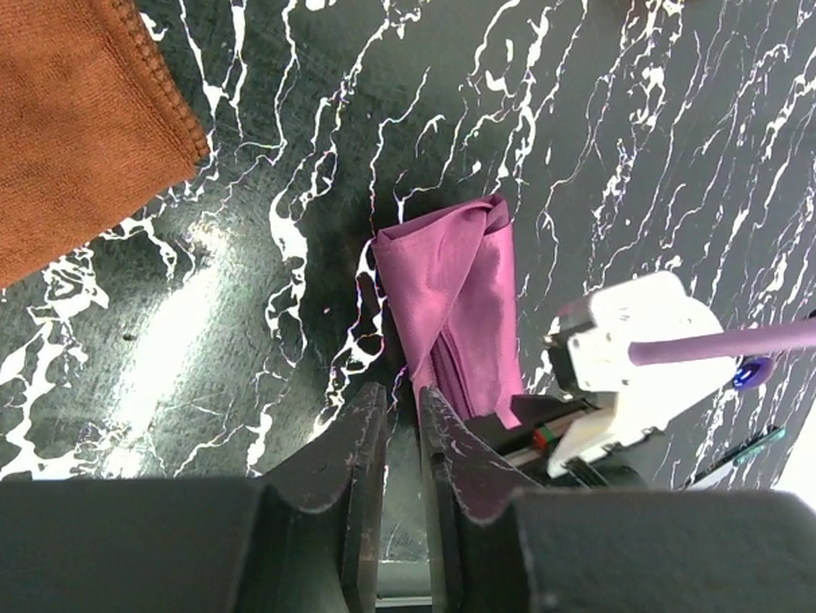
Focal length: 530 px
Is the rust-brown cloth @ (89, 128) on the gripper's right or left side?
1: right 2: left
2
How far ahead, along the approach direction, is the rust-brown cloth @ (89, 128) from the gripper fingers?
1: 3.5 in 2: 7.4 in
1
